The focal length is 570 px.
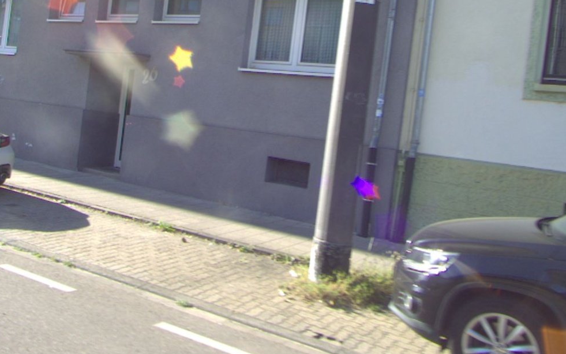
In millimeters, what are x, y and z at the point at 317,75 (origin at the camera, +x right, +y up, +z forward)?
(547, 1617, 9380)

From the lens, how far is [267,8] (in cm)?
1002

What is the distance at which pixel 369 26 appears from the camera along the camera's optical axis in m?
5.70

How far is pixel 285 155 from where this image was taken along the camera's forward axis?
9.28 m

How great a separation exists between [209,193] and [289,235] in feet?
7.61

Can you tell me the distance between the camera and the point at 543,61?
25.4 ft

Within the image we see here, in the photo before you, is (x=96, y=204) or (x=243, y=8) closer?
(x=96, y=204)

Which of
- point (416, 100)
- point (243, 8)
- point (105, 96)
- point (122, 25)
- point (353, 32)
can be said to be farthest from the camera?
point (105, 96)

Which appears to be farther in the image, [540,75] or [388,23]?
[388,23]

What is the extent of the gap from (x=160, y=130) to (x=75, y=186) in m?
1.81

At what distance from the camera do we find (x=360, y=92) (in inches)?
229

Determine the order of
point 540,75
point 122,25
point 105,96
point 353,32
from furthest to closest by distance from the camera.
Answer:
point 105,96, point 122,25, point 540,75, point 353,32

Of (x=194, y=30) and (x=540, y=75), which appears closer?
(x=540, y=75)

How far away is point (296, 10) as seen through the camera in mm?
9549

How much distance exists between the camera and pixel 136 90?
10875 mm

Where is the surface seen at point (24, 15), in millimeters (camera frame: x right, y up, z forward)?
(-5904, 3520, 12449)

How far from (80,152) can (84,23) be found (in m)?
2.60

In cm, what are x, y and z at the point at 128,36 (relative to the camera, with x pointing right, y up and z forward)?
(-307, 267, 1095)

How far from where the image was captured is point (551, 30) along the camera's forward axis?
25.6ft

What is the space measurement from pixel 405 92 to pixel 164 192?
4713 millimetres

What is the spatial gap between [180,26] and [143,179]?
9.40ft

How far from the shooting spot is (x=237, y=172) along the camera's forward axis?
973 centimetres

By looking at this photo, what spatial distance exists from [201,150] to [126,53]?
233cm
